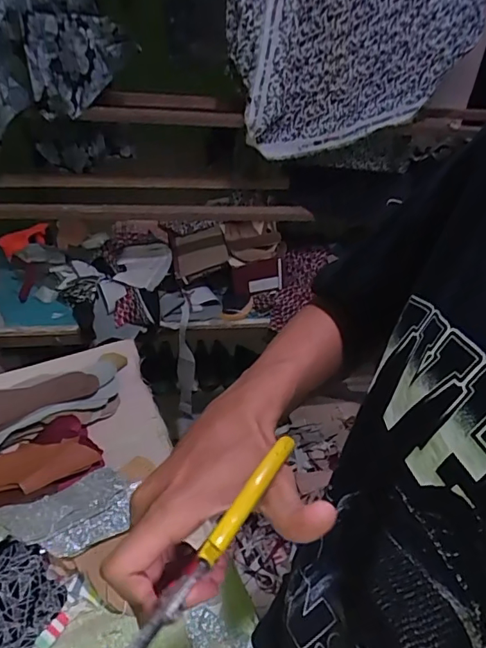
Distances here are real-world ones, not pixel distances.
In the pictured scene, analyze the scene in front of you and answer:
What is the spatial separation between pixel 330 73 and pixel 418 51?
0.595 feet

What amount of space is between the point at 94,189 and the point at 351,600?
1.277 metres

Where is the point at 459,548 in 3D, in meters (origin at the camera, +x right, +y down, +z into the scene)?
(0.107, 0.111, 0.230)

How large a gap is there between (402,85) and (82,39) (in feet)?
2.061

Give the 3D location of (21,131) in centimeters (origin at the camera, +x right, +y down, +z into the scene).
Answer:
(-45.6, -39.3, 108.5)

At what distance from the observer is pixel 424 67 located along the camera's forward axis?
41.04 inches

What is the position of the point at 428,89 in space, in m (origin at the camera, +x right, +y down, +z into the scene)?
(0.391, -0.487, 1.070)

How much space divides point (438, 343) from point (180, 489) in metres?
0.163

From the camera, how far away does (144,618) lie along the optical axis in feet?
0.827

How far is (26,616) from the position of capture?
60.5 cm

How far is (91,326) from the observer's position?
1.251 meters

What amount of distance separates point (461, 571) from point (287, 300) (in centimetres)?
112.0

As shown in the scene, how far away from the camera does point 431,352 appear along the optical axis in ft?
0.867

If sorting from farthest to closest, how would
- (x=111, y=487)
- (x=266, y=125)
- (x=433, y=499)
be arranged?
(x=266, y=125) → (x=111, y=487) → (x=433, y=499)

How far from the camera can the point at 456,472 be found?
0.763 ft

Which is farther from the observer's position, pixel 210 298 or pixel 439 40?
pixel 210 298

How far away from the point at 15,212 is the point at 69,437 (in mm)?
606

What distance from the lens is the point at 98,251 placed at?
1.361 meters

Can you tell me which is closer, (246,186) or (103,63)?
(103,63)

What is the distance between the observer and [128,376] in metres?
0.964

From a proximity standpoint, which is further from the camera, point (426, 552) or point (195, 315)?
point (195, 315)

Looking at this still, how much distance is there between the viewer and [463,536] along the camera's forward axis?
0.744 ft

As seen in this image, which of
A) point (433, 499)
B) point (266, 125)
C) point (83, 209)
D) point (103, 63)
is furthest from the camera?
point (83, 209)
